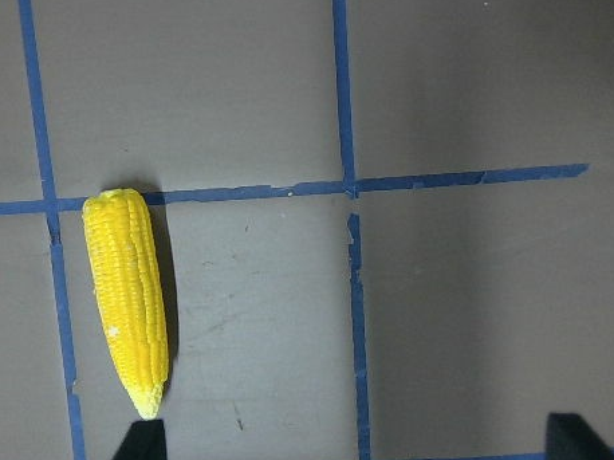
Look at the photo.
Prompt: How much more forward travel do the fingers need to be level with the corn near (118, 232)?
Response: 30.5 cm

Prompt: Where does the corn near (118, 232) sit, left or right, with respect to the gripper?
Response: Left

